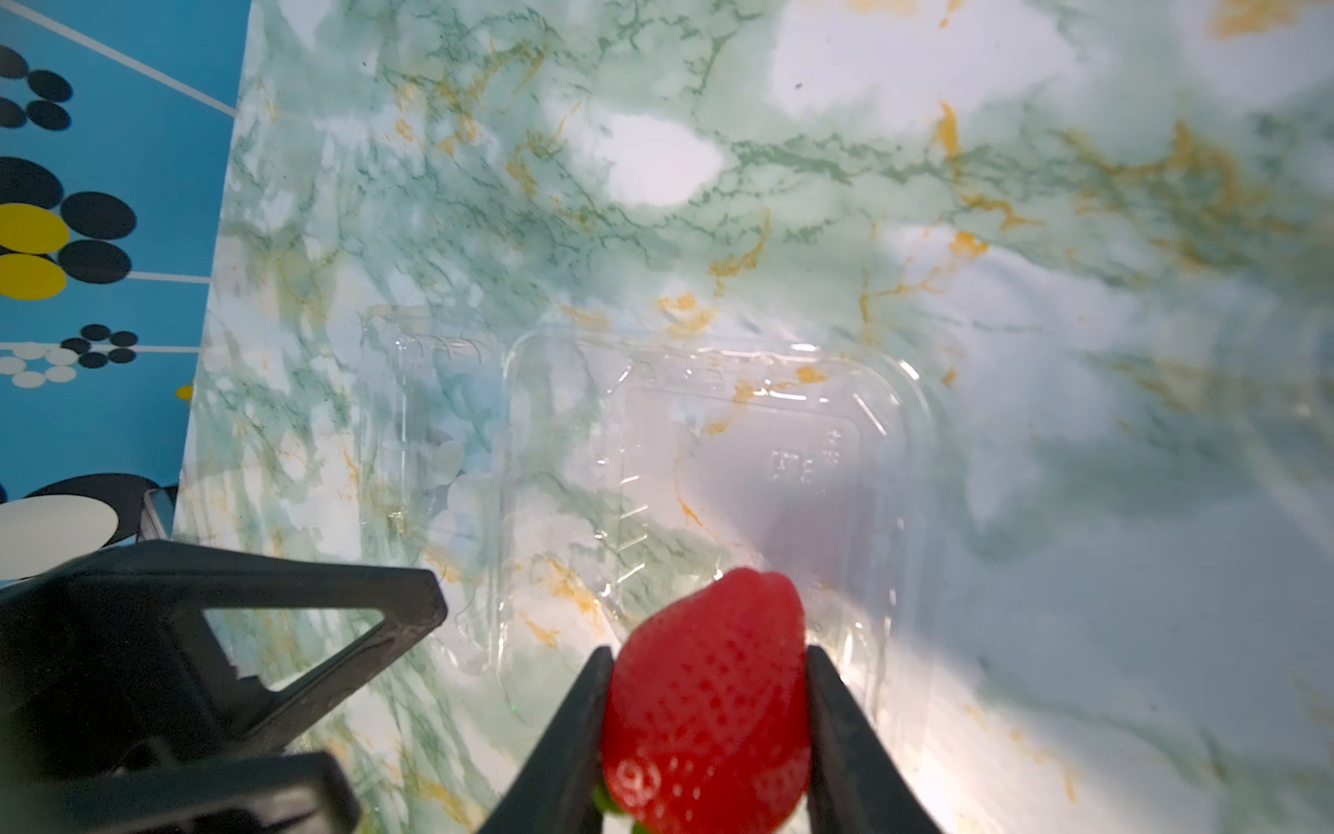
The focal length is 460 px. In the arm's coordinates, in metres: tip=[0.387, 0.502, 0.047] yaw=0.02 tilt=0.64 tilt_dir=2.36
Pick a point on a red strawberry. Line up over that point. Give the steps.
Red strawberry: pixel (708, 708)
Going straight down, the gripper lands at: (695, 673)
Error right in the image ≈ 0.011 m
Error up in the image ≈ 0.006 m (measured in the arm's xy plane; from this camera angle, the point appears below the landing spot)
Image right, in the arm's axes = (cos(yaw), sin(yaw)) = (cos(0.02), sin(0.02)) = (1.000, 0.020)
Image up, in the arm's axes = (-sin(yaw), cos(yaw)) = (-0.020, 1.000)
Move = error right × image right + error up × image up = 0.011 × (1.000, 0.020) + 0.006 × (-0.020, 1.000) = (0.011, 0.006) m
Target = tip + move = (0.387, 0.502) + (0.011, 0.006) = (0.398, 0.508) m
Distance to move = √(0.011² + 0.006²) = 0.013 m
Lined up to begin with (within 0.02 m)? 0.013 < 0.02, so yes
